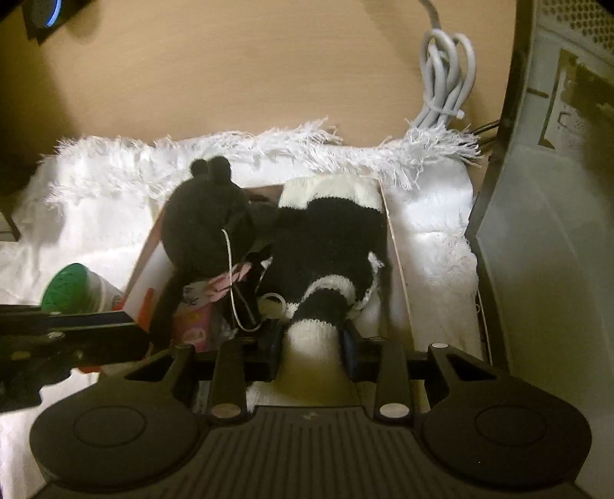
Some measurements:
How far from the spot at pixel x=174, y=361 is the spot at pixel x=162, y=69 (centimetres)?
23.2
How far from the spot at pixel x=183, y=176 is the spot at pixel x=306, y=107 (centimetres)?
11.7
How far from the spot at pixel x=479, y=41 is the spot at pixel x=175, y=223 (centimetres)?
25.8
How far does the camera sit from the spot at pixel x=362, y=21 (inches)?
5.8
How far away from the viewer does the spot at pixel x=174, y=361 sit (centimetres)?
7.5
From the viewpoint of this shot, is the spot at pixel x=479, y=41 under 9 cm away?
No.
